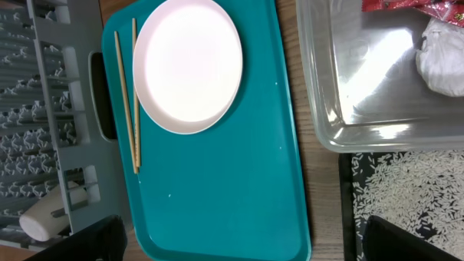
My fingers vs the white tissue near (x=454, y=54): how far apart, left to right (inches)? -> Best guess: 6.9 in to the right.
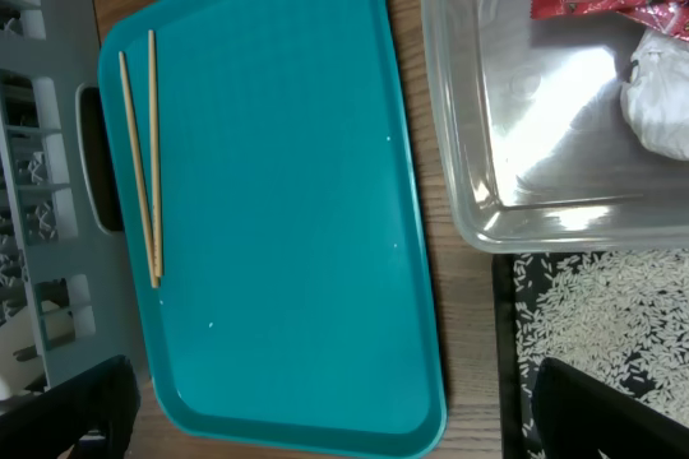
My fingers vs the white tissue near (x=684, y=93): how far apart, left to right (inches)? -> Best guess: 6.9 in to the right.
